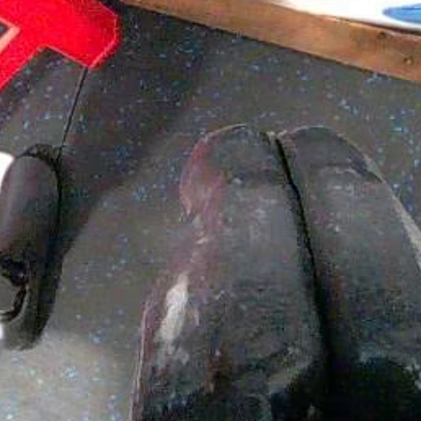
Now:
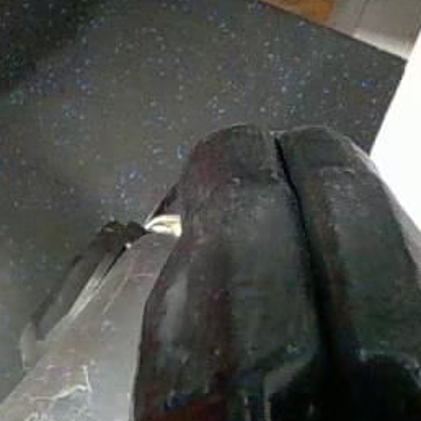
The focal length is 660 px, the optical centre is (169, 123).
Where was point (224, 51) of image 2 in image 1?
[347, 128]
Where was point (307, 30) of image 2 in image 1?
out of view
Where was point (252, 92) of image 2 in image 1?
[381, 168]
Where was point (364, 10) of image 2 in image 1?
out of view
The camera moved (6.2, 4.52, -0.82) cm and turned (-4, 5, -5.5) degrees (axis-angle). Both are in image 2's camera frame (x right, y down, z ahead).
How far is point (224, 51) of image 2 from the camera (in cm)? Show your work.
Match in image 1: (347, 128)
Lens distortion: small
Without the rotation = (347, 128) rotated by (4, -5, 5.5) degrees = (288, 96)
Shift in x = 288 - 224 = 64 px
Pixels from centre = 288 - 169 = 119 px
Depth = (focal length * move right - pixels from centre * move ahead) / shift = (660 * 6.2 - 119 * (-0.82)) / 64 = (4092 - (-97.58)) / 64 = 4189.58 / 64 = 65.5 cm
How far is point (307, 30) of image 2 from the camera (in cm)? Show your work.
Match in image 1: out of view, so can't triangulate
Depth by eye ≈ 64.6 cm
